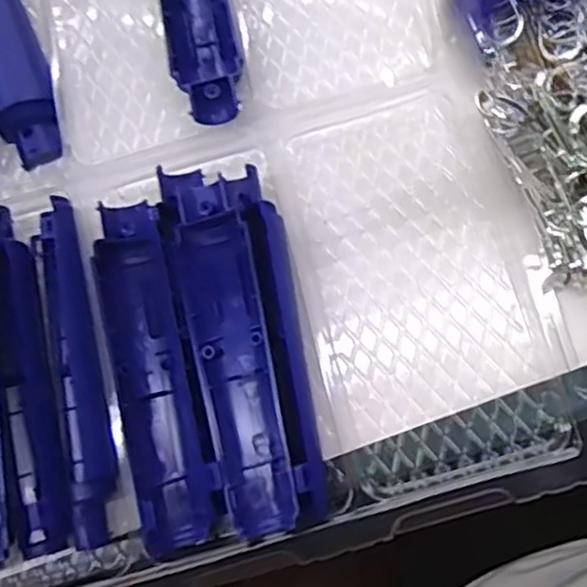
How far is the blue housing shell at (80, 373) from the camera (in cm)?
33.7
